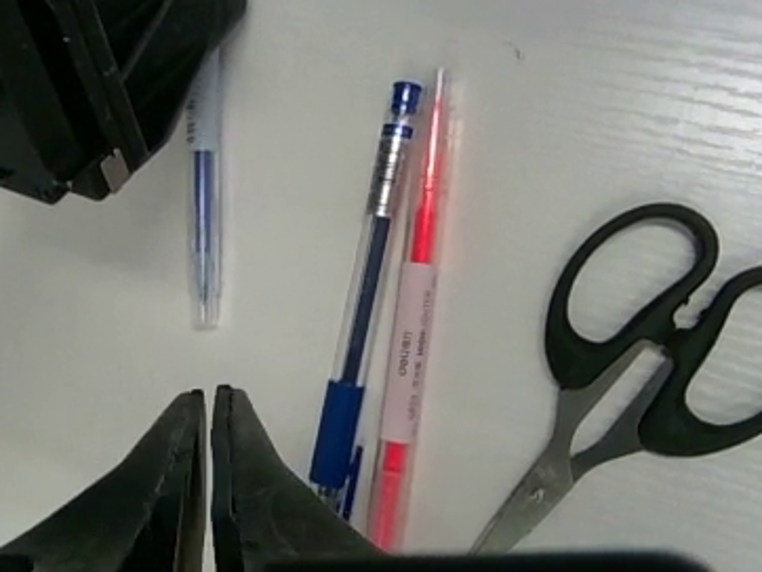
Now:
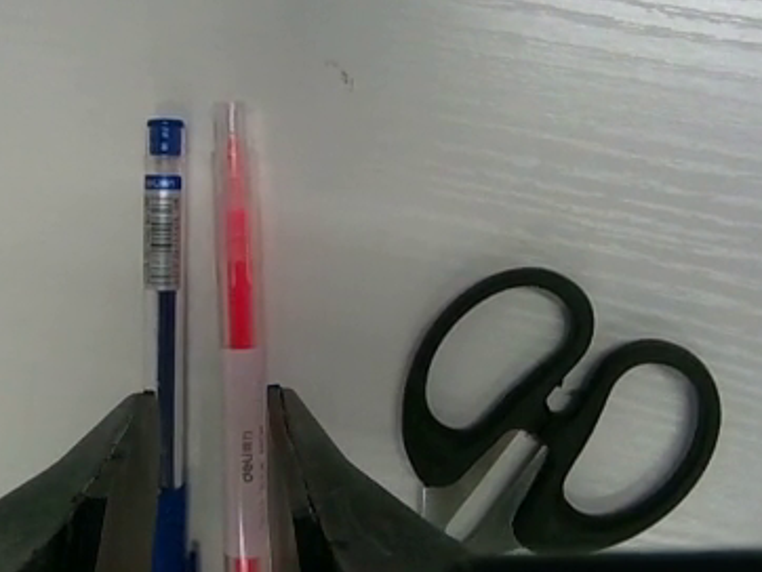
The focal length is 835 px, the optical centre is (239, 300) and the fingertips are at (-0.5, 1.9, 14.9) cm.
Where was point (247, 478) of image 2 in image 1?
[402, 372]
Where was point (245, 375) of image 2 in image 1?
[415, 285]
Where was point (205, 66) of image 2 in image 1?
[428, 42]
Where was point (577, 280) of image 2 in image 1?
[707, 214]
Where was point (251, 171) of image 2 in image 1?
[449, 124]
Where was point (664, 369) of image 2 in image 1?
out of view
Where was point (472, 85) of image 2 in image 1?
[624, 58]
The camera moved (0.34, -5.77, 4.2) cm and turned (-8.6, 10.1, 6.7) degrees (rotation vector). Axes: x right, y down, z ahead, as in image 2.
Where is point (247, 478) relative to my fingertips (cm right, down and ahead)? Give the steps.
Match in image 1: (402, 372)
Lens distortion: small
With the camera's turn undone = (402, 372) rotated by (8.6, -10.1, -6.7) degrees = (253, 236)
Shift in y = 236 - 478 = -242 px
Pixels from centre = 236 - 300 = -64 px
Depth = (focal length * move down - pixels from centre * move ahead) / shift = (835 * (-5.77) - (-64) * 4.2) / (-242) = (-4817.95 - (-268.8)) / (-242) = -4549.15 / (-242) = 18.8 cm
Right of the camera = (x - centre x) * depth / focal length = (247 - 239) * 18.8 / 835 = 0.2 cm
Down from the camera = (y - centre y) * depth / focal length = (478 - 300) * 18.8 / 835 = 4.0 cm
From the fingertips = (right, down, depth) - fingertips = (0.2, 4.0, 18.8) - (-0.5, 1.9, 14.9) = (0.7, 2.1, 3.9) cm
Between the fingers? no
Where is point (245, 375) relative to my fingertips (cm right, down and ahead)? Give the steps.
Match in image 1: (415, 285)
Lens distortion: small
With the camera's turn undone = (415, 285) rotated by (8.6, -10.1, -6.7) degrees = (257, 148)
Shift in y = 148 - 375 = -227 px
Pixels from centre = 148 - 300 = -152 px
Depth = (focal length * move down - pixels from centre * move ahead) / shift = (835 * (-5.77) - (-152) * 4.2) / (-227) = (-4817.95 - (-638.4)) / (-227) = -4179.55 / (-227) = 18.4 cm
Right of the camera = (x - centre x) * depth / focal length = (245 - 239) * 18.4 / 835 = 0.1 cm
Down from the camera = (y - centre y) * depth / focal length = (375 - 300) * 18.4 / 835 = 1.7 cm
From the fingertips = (right, down, depth) - fingertips = (0.1, 1.7, 18.4) - (-0.5, 1.9, 14.9) = (0.6, -0.2, 3.5) cm
Between the fingers? no
